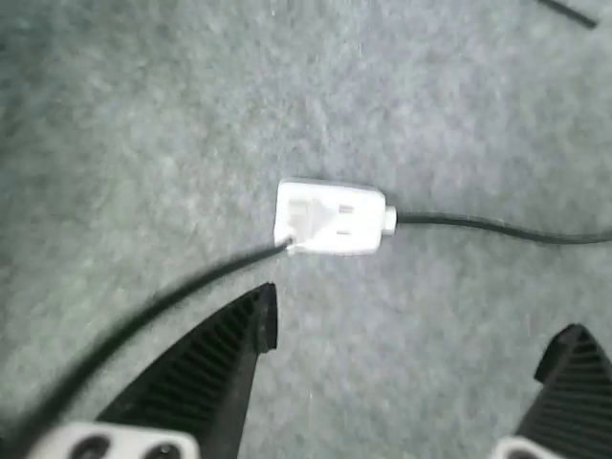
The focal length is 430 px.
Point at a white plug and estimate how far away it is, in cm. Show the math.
Pixel: (340, 219)
Opposite edges: (332, 253), (339, 184)
Size in pixels = √((339 − 332)² + (253 − 184)²) = 69 px
True size ≈ 3.3 cm
Distance from the camera = focal length × true size / size in pixels = 430 × 3.3 / 69 = 20.6 cm
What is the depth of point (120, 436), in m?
0.071
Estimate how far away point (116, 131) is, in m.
0.196
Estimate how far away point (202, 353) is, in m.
0.095
